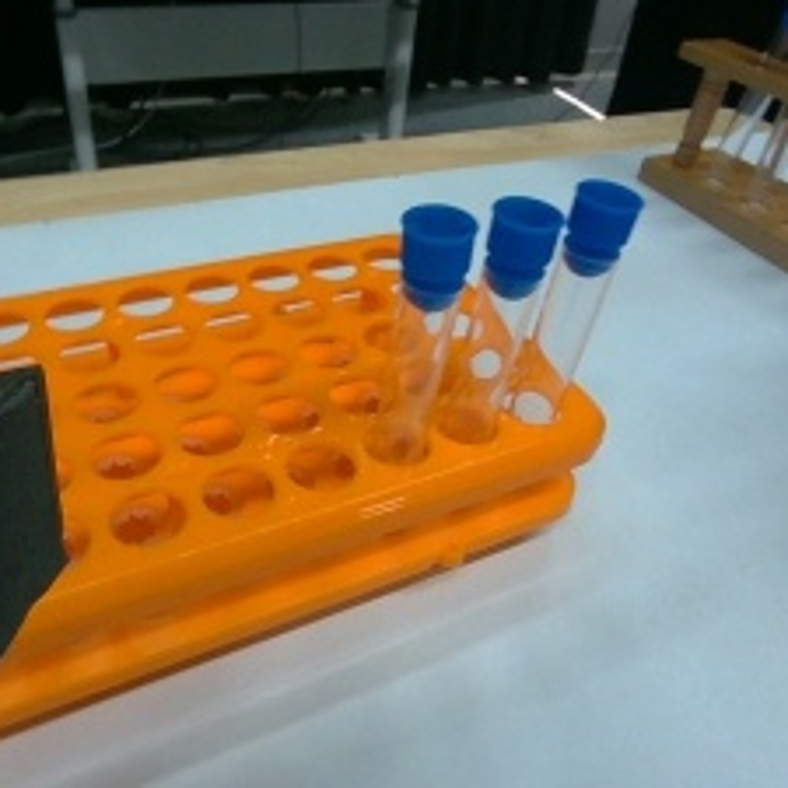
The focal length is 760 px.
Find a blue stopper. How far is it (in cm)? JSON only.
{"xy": [523, 218], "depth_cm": 16.7}
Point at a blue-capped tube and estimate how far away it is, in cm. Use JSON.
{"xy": [436, 222], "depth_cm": 16.5}
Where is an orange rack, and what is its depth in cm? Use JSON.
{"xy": [239, 527], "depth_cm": 17.7}
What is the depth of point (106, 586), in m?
0.164
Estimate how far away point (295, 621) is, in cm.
21.4
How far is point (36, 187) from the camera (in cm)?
44.9
